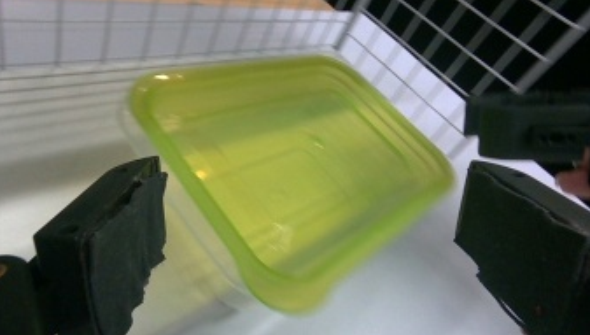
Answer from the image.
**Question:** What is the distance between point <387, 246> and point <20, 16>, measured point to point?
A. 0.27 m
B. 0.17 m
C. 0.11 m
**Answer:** A.

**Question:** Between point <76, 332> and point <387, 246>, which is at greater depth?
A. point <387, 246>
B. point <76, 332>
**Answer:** A.

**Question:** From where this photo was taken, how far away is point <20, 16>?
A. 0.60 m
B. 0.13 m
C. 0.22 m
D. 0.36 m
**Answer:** C.

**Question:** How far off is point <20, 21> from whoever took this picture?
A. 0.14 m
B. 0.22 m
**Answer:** B.

